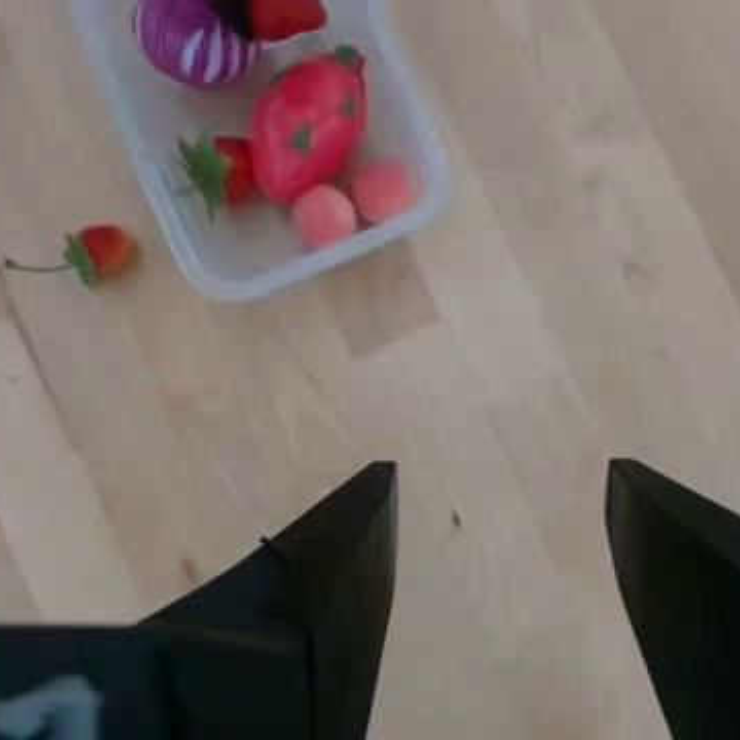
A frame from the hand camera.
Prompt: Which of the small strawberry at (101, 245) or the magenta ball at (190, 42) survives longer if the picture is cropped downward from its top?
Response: The small strawberry.

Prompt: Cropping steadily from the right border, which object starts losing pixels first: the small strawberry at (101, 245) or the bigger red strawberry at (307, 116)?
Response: The bigger red strawberry.

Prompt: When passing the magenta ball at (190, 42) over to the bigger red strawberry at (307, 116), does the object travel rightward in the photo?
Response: Yes.

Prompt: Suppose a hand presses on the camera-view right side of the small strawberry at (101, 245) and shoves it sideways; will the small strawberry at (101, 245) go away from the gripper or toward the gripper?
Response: Away from the gripper.

